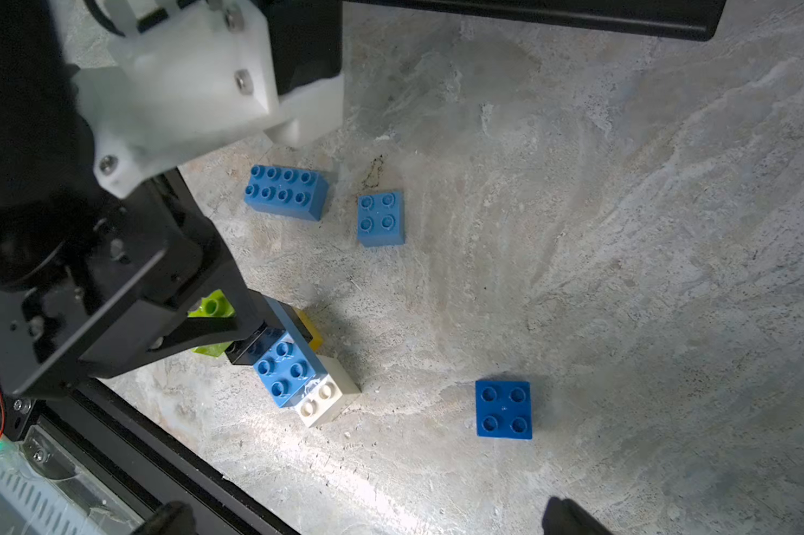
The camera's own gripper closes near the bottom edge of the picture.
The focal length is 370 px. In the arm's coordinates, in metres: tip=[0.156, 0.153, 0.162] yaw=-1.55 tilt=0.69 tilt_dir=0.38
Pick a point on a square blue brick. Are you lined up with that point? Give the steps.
Square blue brick: at (502, 417)
Where the gripper would land if lowered straight down: (430, 434)
Error right in the image ≈ 0.046 m
Error up in the image ≈ 0.014 m
Image right, in the arm's axes = (cos(yaw), sin(yaw)) = (cos(-1.55), sin(-1.55)) = (0.021, -1.000)
Image up, in the arm's axes = (-sin(yaw), cos(yaw)) = (1.000, 0.021)
Move = error right × image right + error up × image up = 0.046 × (0.021, -1.000) + 0.014 × (1.000, 0.021) = (0.015, -0.046) m
New position = tip + move = (0.156, 0.153) + (0.015, -0.046) = (0.171, 0.107) m
Distance to move = √(0.015² + (-0.046)²) = 0.048 m
Lined up (within 0.02 m)? 0.048 ≥ 0.02, so no
